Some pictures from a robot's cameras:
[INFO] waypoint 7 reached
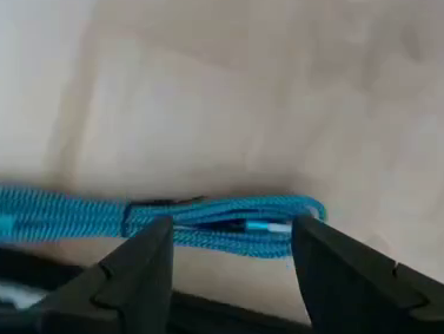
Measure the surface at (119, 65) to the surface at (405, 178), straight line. 13.8 cm
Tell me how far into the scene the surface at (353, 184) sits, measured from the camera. 18.4 cm
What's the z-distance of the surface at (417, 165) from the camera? 17.9 cm
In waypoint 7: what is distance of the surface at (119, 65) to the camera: 14.8 cm
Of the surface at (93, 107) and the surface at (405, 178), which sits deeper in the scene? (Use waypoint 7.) the surface at (405, 178)
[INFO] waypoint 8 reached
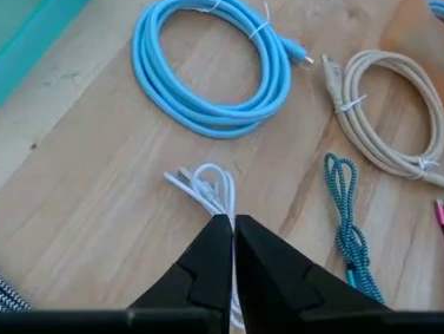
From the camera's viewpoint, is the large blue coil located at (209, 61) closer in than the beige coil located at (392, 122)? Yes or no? yes
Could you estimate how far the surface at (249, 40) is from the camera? 36.0 cm
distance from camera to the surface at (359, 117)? 35.5 cm
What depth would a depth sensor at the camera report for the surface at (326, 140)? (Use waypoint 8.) 35.9 cm
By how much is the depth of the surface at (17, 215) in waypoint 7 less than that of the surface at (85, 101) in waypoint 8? 10.8 cm
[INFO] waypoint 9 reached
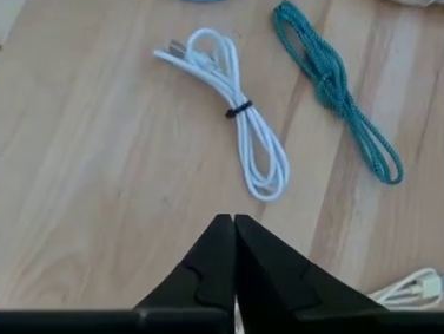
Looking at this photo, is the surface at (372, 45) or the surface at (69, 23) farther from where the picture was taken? the surface at (372, 45)
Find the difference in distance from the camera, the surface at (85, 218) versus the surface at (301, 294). 16.2 cm
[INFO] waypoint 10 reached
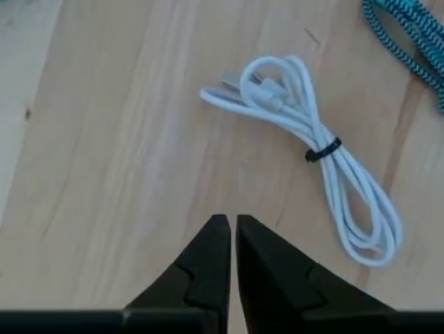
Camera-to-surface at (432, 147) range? 20.7 cm
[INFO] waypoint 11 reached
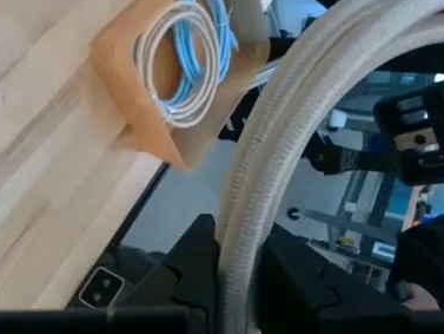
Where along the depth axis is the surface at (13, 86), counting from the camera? 31.9 cm
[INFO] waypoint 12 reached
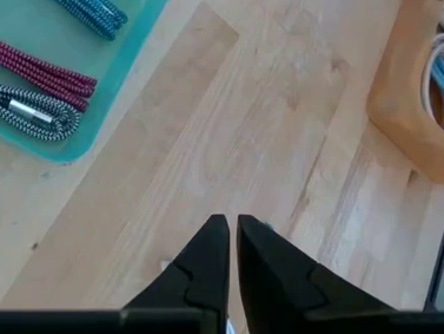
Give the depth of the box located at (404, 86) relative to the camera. 42.7 cm
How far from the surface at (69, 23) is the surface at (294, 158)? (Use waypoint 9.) 17.7 cm
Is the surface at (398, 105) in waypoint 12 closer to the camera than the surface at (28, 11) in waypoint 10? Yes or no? no
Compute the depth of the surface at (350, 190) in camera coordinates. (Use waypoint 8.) 33.7 cm
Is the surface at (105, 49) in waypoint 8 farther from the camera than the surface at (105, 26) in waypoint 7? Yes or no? yes
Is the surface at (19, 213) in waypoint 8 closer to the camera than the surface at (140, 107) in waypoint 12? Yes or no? yes
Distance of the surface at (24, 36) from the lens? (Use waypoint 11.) 31.8 cm
